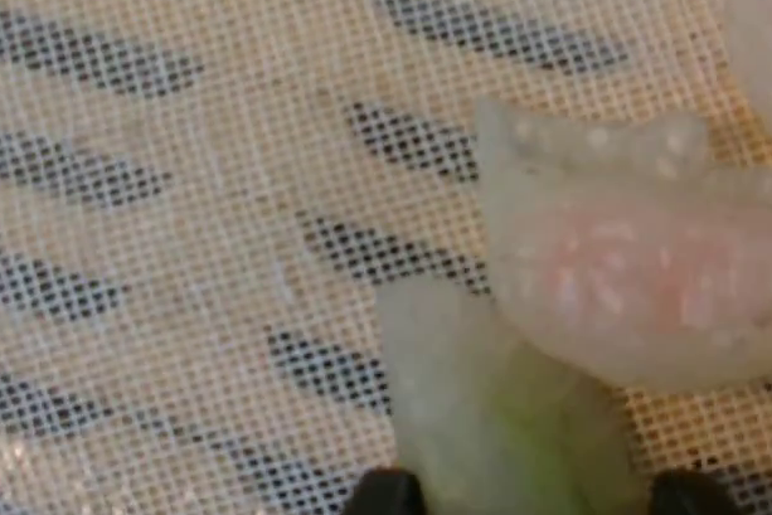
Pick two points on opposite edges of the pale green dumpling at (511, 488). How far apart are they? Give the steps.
Physical size: about 2.2 cm
Opposite edges: (423, 501), (640, 470)
Size in pixels = sqrt((640 - 423)^2 + (501 - 470)^2) = 219 px
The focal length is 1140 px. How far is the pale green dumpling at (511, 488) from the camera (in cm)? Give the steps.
Depth = focal length * physical size / size in pixels = 1140 * 2.2 / 219 = 11.5 cm
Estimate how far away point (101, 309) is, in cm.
12.9
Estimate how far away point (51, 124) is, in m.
0.131
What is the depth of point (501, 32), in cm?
12.4
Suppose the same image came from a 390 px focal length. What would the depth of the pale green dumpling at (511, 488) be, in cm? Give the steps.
Depth = focal length * physical size / size in pixels = 390 * 2.2 / 219 = 3.9 cm
